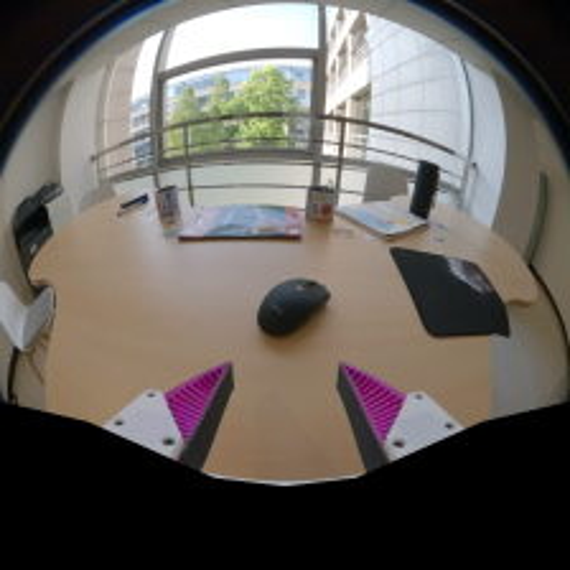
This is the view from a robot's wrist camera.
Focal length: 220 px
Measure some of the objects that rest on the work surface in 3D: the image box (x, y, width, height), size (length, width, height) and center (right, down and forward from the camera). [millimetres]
1. black computer mouse: [257, 277, 74, 59], [94, 53, 32], [10, 29, 284] mm

